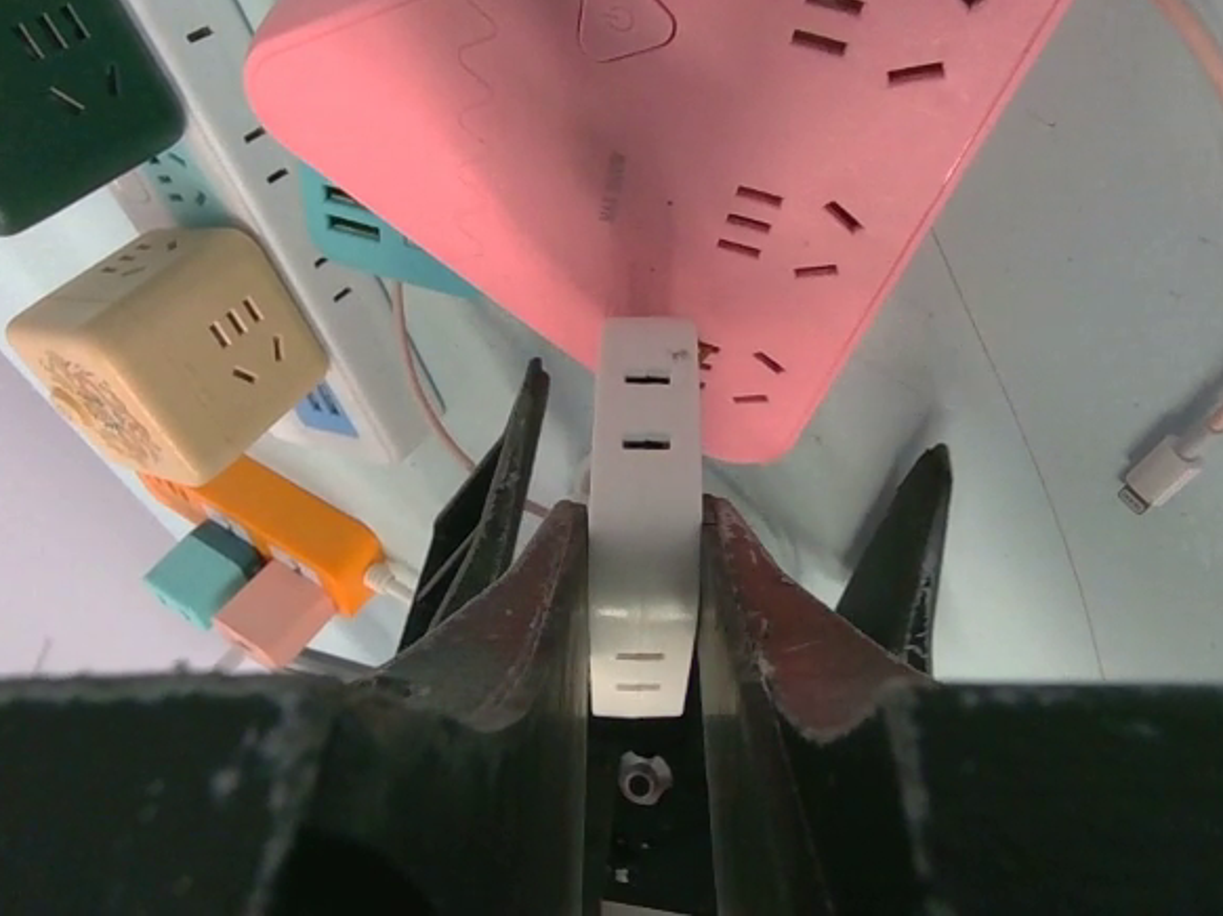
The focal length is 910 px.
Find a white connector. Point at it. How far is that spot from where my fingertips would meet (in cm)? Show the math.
Where the fingertips would meet: at (647, 519), depth ≈ 14.9 cm
White connector: at (1165, 469), depth ≈ 18.7 cm
Ahead = object depth - fingertip depth = 18.7 - 14.9 = 3.8 cm
Right of the fingertips ≈ 10.8 cm
Down from the fingertips ≈ -0.6 cm
Straight-line distance = √(ahead² + right² + down²) = √(3.8² + 10.8² + (-0.6)²) = 11.5 cm
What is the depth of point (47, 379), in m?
0.259
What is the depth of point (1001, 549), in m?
0.230
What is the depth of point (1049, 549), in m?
0.221
